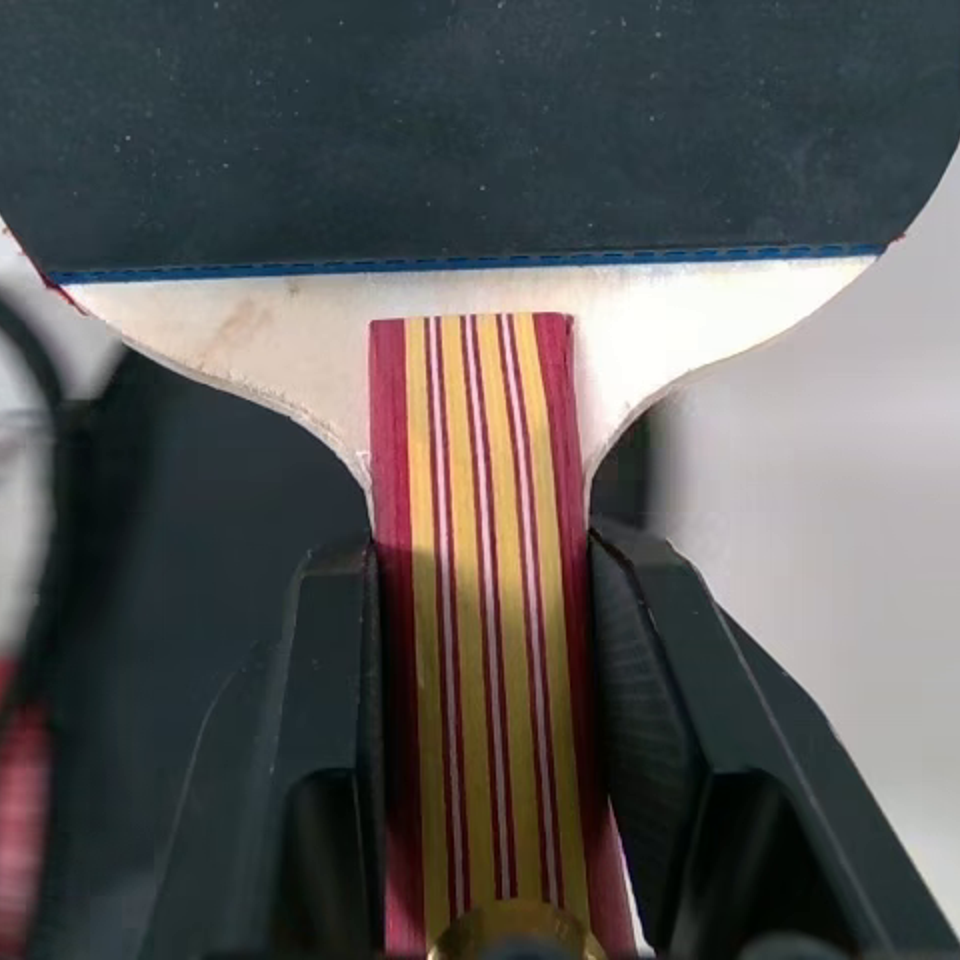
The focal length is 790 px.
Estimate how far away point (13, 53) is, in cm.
10.0
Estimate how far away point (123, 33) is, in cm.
10.0
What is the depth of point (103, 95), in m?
0.101
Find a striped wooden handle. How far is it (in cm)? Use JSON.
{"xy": [497, 799], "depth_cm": 7.8}
